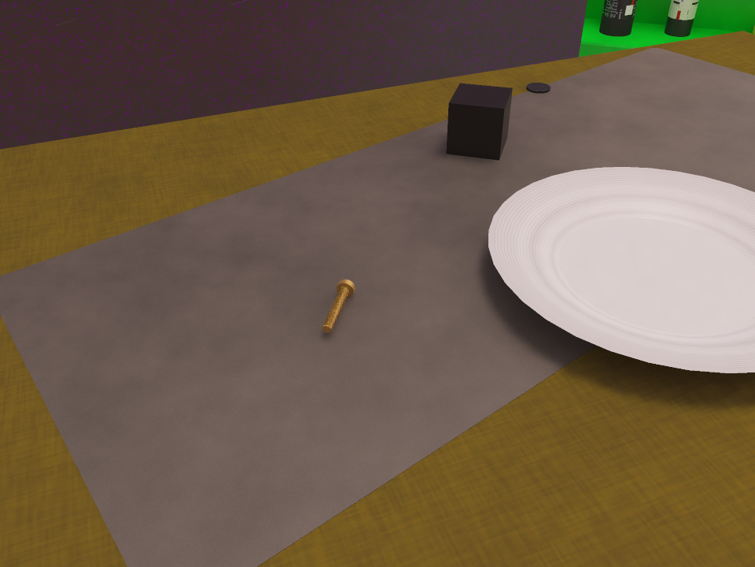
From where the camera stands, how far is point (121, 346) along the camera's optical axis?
0.338 m

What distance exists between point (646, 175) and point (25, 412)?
1.228 feet

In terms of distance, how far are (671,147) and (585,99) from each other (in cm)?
10.1

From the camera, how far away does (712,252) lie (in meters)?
0.387

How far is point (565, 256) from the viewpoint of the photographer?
38.7 cm

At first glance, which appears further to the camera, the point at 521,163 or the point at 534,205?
the point at 521,163

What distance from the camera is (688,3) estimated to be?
1612mm

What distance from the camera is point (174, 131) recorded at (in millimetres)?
539

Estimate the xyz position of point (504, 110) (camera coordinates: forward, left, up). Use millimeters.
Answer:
(468, -87, 118)

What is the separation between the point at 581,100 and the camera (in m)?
0.575

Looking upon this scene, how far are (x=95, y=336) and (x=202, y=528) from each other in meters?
0.133

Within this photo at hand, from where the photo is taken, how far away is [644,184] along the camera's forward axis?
431mm

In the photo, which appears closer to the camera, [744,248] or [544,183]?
[744,248]

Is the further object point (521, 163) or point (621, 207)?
point (521, 163)

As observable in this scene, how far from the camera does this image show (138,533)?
0.255m

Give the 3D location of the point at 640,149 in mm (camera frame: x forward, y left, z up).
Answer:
(500, -192, 98)

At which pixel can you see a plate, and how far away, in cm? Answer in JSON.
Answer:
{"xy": [637, 263], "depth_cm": 38.0}

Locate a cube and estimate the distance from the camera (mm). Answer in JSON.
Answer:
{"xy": [478, 120], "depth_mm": 477}

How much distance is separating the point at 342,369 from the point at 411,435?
0.167ft
